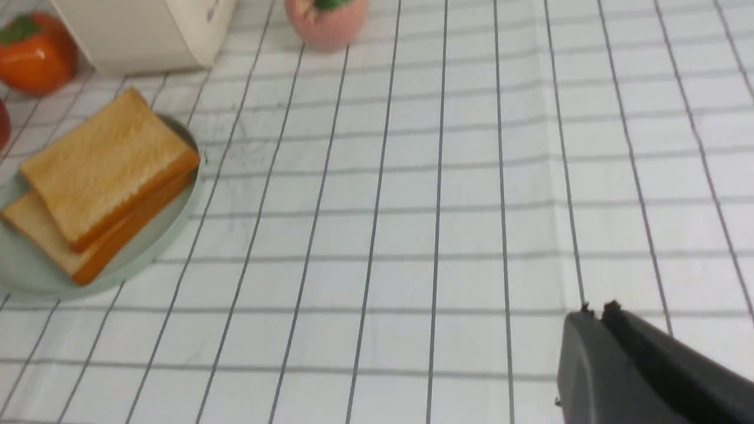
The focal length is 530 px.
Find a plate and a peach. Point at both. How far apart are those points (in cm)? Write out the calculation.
Plate: pixel (32, 278), depth ≈ 41.3 cm
Peach: pixel (328, 27), depth ≈ 48.6 cm
Offset across the image ≈ 31.1 cm
Depth offset = 48.6 - 41.3 = 7.3 cm
Straight-line distance = √(offset across the image² + depth offset²) = √(31.1² + 7.3²) = 31.9 cm
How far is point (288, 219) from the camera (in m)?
0.41
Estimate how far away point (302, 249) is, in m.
0.40
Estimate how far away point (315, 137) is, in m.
0.46
